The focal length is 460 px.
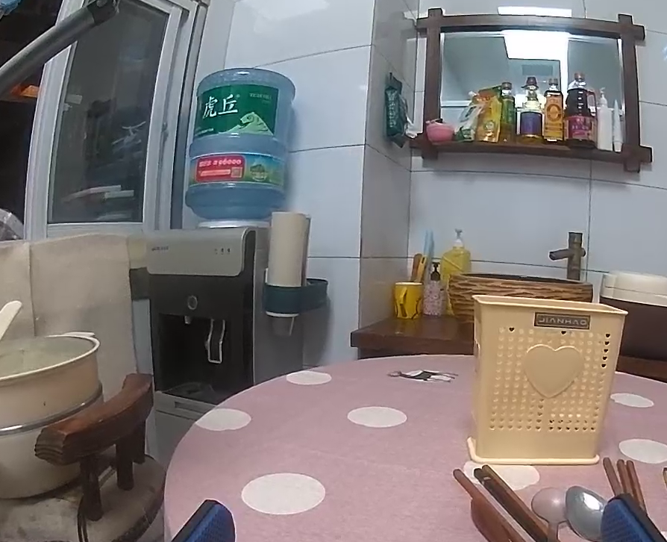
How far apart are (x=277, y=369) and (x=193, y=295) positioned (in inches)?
11.29

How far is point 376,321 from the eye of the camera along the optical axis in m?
1.285

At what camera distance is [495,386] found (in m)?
0.382

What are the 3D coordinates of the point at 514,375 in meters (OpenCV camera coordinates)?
(0.161, 0.090, 0.377)

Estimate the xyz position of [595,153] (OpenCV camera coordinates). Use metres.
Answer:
(0.756, -0.394, 1.194)

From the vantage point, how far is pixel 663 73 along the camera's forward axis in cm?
114.6

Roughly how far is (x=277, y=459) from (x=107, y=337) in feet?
2.595

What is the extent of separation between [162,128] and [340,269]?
66.5cm

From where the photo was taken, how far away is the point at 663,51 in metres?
1.138

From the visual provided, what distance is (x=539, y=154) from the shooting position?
1.323 metres

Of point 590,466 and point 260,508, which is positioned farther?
point 590,466

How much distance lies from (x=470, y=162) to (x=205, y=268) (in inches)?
35.92

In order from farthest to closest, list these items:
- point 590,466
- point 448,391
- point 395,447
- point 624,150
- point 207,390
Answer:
point 624,150 → point 207,390 → point 448,391 → point 395,447 → point 590,466

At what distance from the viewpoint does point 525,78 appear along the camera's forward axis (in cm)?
136.4

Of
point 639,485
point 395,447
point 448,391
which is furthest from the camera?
point 448,391

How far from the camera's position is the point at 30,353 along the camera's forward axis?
0.634 meters

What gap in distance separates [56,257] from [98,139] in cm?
35.6

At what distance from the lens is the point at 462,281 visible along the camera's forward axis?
109.6cm

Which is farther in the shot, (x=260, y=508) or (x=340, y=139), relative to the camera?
(x=340, y=139)

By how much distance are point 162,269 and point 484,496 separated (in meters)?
0.967

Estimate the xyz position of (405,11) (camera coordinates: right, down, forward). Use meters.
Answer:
(0.197, -0.909, 1.389)

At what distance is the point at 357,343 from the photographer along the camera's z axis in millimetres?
1128

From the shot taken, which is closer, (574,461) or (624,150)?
(574,461)
